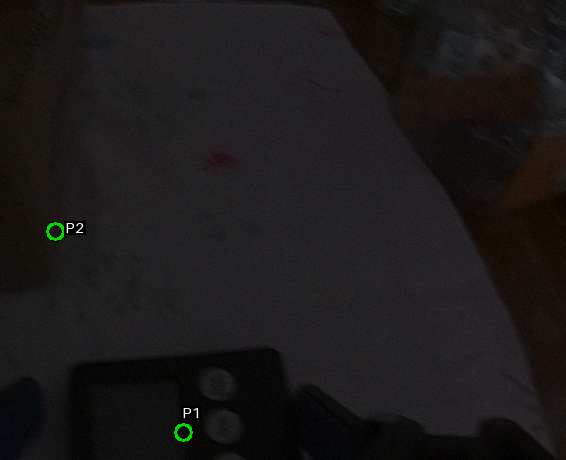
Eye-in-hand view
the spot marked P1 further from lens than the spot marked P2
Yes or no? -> no
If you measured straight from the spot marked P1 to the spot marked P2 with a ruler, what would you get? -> 80 millimeters
